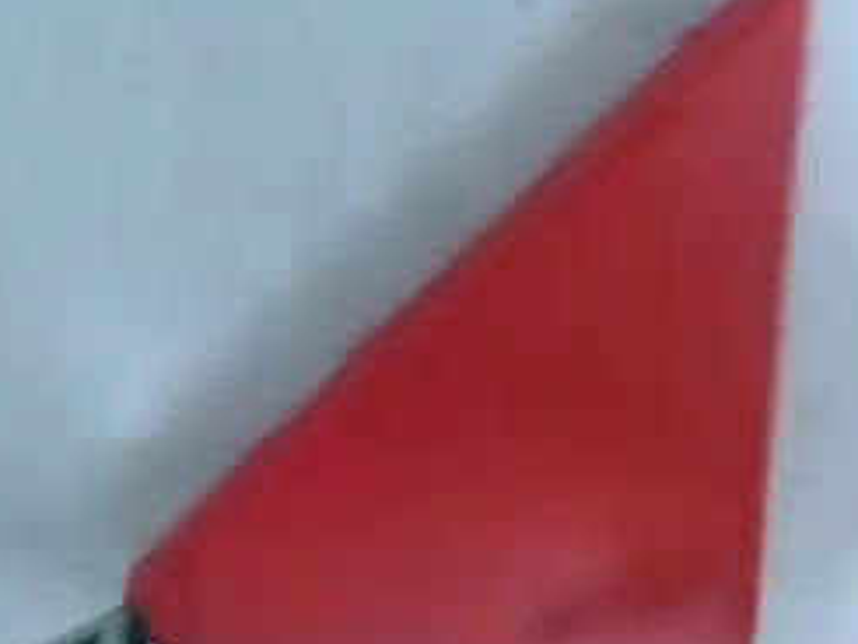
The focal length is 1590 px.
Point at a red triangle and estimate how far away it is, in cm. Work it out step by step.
Pixel: (548, 624)
Opposite edges: (199, 499), (760, 554)
Size in pixels = sqrt((760 - 199)^2 + (554 - 499)^2) = 564 px
Actual size ≈ 4.2 cm
Distance from the camera = focal length * actual size / size in pixels = 1590 * 4.2 / 564 = 11.8 cm
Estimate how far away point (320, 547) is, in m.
0.118
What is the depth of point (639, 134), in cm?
10.8
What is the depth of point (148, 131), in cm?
11.1
